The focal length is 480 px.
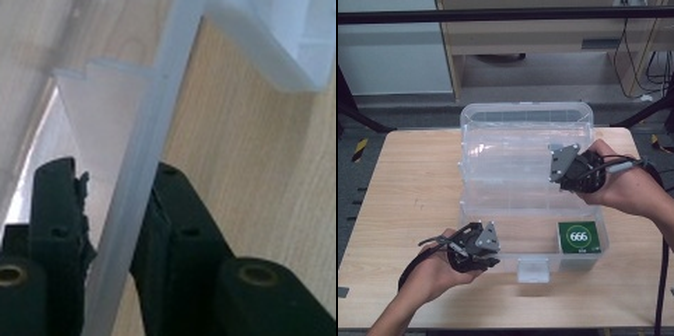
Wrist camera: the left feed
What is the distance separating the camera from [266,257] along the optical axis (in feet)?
0.587

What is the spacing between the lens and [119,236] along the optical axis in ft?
0.266

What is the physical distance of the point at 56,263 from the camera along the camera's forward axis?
0.076 meters

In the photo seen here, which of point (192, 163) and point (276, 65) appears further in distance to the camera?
point (192, 163)

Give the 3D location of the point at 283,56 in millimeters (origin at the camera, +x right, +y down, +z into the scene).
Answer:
(27, -27, 126)

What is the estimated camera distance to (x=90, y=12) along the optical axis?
0.642 feet

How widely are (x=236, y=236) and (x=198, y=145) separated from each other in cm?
3.5

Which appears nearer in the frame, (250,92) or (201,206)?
(201,206)

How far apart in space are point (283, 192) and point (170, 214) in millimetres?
109

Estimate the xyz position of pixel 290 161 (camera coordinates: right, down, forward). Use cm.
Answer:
(4.2, -0.2, 18.8)

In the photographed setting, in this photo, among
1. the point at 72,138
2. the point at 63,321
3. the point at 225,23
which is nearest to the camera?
the point at 63,321

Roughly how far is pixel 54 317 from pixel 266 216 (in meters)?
0.118

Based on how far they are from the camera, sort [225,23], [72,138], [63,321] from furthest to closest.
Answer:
[72,138], [225,23], [63,321]

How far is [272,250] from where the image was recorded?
0.589ft

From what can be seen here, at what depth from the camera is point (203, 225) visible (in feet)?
0.273

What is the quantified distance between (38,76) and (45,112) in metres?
0.015

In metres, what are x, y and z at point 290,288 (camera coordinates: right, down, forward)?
(0.016, 0.017, 0.073)

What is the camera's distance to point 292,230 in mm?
182

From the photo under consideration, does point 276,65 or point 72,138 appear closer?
point 276,65

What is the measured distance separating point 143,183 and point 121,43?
124 mm

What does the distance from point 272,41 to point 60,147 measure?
0.091 m

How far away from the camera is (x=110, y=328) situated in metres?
0.080

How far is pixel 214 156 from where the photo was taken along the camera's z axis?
0.609ft
